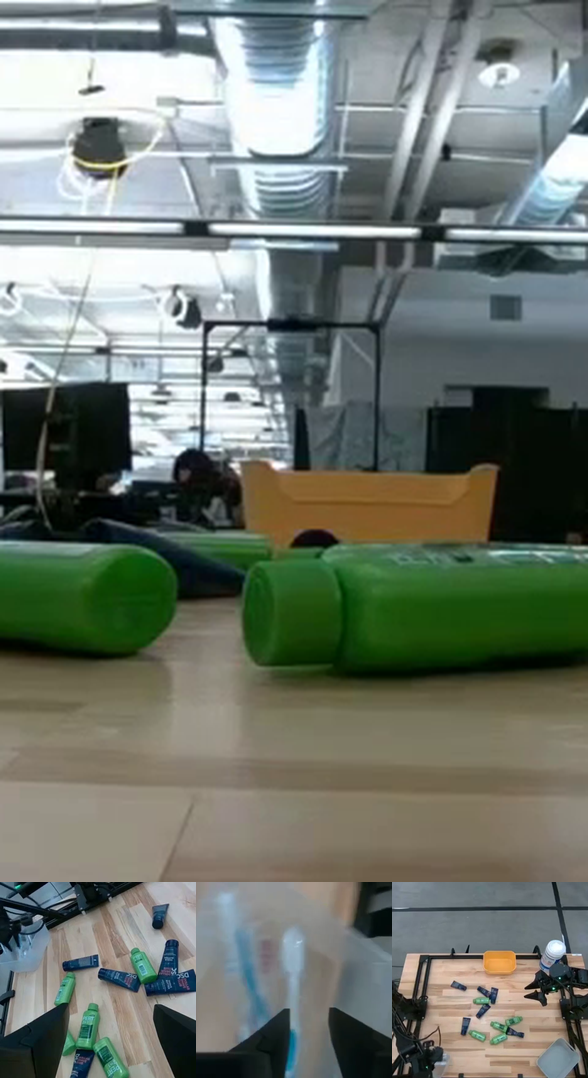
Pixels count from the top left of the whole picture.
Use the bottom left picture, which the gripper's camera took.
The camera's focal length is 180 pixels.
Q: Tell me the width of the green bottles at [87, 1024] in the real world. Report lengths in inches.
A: Around 1.4 inches across.
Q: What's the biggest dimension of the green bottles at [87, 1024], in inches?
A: My estimate is 3.9 inches.
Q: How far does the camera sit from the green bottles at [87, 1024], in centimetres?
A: Close to 37.6 centimetres.
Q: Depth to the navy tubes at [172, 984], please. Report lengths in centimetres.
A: The depth is 35.5 centimetres.
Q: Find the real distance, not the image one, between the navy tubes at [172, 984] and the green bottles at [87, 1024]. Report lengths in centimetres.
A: They're about 19.2 centimetres apart.
